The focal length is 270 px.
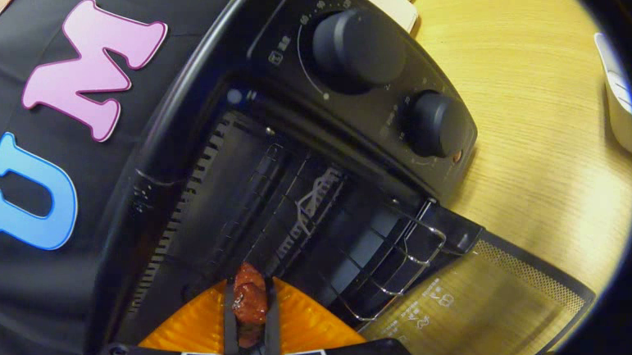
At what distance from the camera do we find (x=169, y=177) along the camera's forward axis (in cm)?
7.6

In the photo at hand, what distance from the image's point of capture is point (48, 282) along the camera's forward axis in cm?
41.4

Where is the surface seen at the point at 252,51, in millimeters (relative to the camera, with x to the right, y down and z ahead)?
(-17, -45, 74)

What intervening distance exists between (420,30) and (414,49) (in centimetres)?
23.7

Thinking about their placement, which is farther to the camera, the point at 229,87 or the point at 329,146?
the point at 329,146

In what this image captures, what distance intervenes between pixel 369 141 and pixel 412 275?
97mm

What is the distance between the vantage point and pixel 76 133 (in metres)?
0.44

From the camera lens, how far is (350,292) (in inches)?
6.79

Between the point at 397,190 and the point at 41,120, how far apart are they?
0.76 m

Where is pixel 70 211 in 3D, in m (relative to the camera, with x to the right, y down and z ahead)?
(-0.598, 0.105, 0.457)

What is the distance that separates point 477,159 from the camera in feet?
0.57

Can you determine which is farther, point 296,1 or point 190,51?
point 190,51

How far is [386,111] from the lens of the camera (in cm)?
10.6

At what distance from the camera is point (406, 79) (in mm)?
107

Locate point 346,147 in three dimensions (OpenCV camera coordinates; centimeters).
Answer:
(1.3, -1.4, 10.8)

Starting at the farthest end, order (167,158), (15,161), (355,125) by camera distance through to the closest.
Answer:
(15,161) → (355,125) → (167,158)

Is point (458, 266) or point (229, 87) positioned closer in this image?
point (229, 87)

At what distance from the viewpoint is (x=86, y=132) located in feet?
1.49

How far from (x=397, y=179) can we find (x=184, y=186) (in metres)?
0.10

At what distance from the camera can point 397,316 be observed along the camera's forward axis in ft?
0.55

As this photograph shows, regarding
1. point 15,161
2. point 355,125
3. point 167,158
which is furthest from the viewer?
point 15,161

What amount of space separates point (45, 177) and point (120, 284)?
2.194ft

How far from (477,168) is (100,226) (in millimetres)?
744
